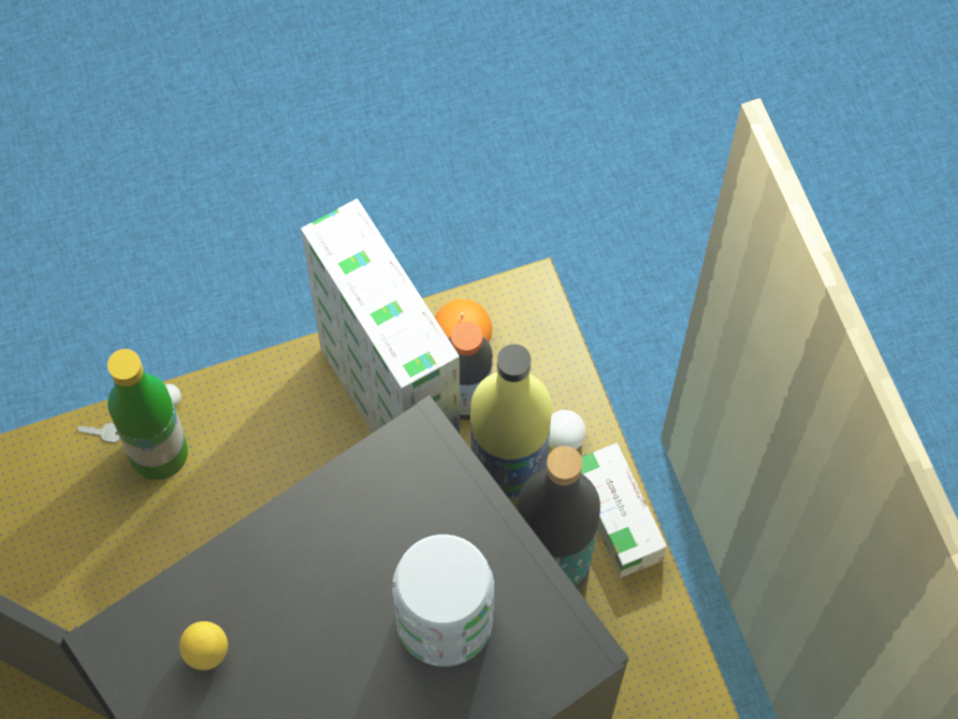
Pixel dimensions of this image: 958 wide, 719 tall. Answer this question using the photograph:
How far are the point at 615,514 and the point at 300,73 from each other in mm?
1308

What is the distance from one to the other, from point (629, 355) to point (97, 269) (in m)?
0.779

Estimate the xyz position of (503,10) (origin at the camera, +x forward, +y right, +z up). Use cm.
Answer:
(318.0, 3.8, 53.5)

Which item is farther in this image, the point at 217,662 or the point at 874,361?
the point at 874,361

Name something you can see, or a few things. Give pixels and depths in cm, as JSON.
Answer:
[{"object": "ball", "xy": [566, 430], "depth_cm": 207.3}, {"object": "bottle", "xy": [563, 512], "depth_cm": 184.5}]

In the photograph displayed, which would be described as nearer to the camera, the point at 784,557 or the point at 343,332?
the point at 343,332

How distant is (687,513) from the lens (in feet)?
9.399

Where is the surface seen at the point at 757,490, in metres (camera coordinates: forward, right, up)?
(2.475, 0.333, -0.156)

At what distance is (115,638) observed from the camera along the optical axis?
1.742 meters

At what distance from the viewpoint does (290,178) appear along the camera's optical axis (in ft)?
10.055

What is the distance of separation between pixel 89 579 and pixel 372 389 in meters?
0.350

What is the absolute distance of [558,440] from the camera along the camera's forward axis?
2076 mm

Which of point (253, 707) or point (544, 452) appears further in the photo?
point (544, 452)

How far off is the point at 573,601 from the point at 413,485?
0.562 ft

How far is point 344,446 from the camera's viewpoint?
6.924 ft

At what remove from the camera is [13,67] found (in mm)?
3136

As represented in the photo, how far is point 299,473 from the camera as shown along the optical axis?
82.62 inches

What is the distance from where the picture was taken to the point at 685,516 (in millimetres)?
2863
